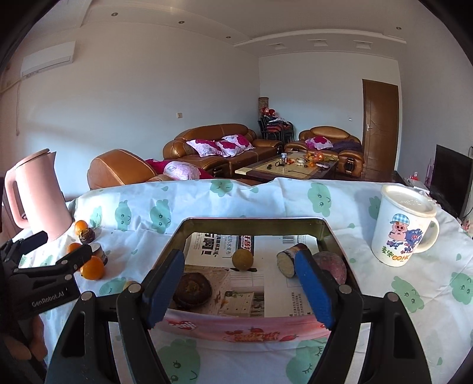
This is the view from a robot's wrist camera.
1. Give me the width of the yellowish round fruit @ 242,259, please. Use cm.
~2.6 centimetres
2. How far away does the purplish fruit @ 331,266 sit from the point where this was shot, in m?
~0.149 metres
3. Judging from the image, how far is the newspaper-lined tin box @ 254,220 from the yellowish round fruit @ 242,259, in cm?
~5.8 centimetres
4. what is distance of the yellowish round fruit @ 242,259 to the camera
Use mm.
~212 millimetres
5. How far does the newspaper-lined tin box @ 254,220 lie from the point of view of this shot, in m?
~0.245 metres
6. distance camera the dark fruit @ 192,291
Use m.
~0.162 metres
